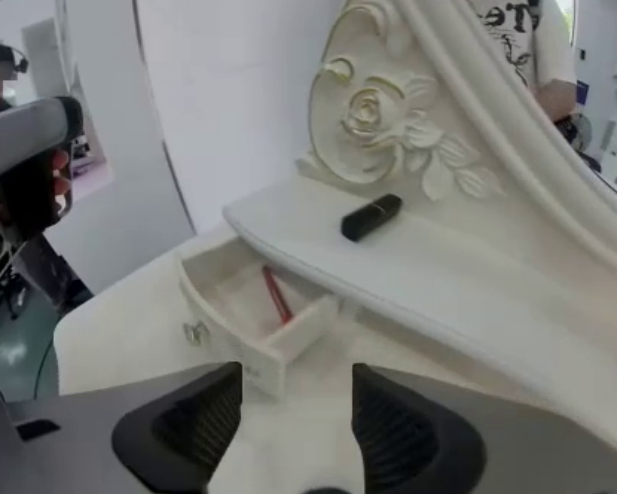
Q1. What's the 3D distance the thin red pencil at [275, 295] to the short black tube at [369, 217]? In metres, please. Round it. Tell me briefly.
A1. Somewhere around 0.14 metres.

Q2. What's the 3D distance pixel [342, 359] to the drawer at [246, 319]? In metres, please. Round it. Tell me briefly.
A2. Somewhere around 0.12 metres.

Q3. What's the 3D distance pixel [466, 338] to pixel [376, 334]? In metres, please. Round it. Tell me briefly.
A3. Somewhere around 0.11 metres.

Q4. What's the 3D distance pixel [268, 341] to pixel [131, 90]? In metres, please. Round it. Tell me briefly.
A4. Somewhere around 1.08 metres.

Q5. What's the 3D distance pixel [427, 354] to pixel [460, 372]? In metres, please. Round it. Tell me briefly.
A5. Somewhere around 0.04 metres.

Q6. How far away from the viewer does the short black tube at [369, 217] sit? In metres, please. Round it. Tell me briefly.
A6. The short black tube at [369, 217] sits about 0.20 metres away.

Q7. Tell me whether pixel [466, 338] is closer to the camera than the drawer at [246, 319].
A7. Yes

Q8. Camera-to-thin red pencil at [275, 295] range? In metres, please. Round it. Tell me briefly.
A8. About 0.27 metres.

